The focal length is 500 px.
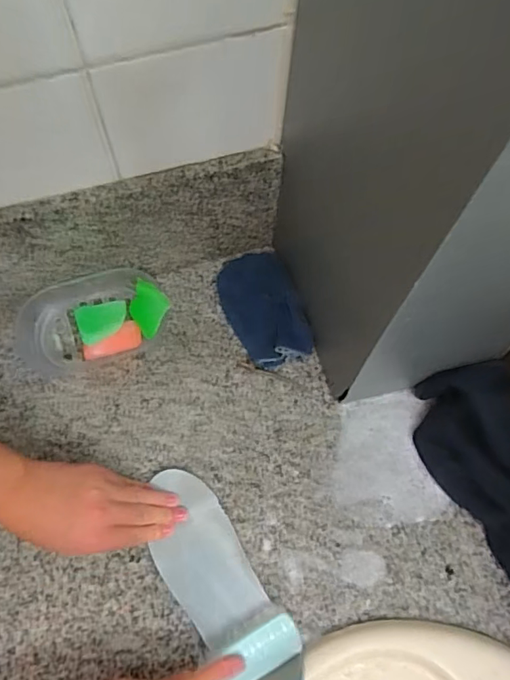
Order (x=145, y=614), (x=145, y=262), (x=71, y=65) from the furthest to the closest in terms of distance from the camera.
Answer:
(x=145, y=262), (x=145, y=614), (x=71, y=65)

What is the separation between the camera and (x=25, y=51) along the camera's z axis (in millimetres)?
335

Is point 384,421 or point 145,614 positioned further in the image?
point 384,421

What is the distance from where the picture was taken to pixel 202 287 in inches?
23.63

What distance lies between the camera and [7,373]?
0.542 m

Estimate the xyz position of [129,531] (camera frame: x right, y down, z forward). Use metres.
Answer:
(-0.115, 0.175, 0.449)

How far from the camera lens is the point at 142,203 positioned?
482mm

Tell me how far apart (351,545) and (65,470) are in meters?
0.282

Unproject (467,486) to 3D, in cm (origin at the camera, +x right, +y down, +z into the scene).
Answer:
(21.3, 14.8, 50.6)

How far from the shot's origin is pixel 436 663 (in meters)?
0.437

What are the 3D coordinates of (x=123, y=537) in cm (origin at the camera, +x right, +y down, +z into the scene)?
(-11.9, 17.9, 44.3)

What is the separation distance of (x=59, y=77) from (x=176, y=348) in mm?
294

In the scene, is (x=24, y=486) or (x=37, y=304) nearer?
(x=24, y=486)

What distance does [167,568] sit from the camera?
47.2cm

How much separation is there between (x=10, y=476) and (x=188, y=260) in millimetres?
311

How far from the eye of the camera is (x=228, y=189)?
0.507m

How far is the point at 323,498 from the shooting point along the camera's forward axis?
0.507 m

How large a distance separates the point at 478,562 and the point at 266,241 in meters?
0.415

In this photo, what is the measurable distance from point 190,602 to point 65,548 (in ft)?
0.419

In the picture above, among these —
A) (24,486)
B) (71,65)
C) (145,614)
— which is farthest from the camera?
(145,614)

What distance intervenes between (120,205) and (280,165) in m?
0.165

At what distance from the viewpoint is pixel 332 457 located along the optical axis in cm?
52.4

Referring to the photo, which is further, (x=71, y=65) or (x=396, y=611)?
(x=396, y=611)
